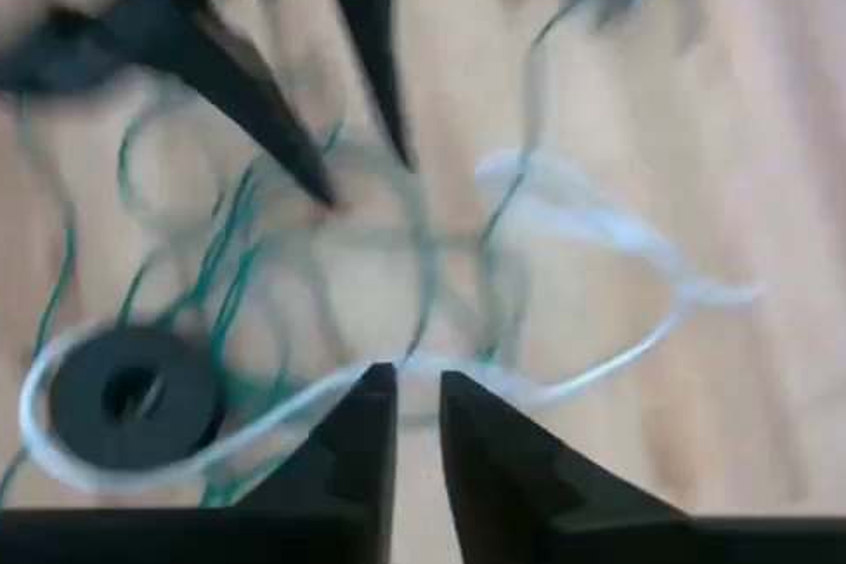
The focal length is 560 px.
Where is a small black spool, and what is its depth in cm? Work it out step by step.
Position in the image: (134, 393)
Opposite edges: (51, 425), (212, 371)
Span in pixels = √((212 - 51)² + (425 - 371)²) = 170 px
Real span ≈ 6.8 cm
Distance = focal length × real span / span in pixels = 560 × 6.8 / 170 = 22.4 cm
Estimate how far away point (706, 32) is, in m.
0.309
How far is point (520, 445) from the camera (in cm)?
7.3
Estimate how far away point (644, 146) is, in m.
0.301
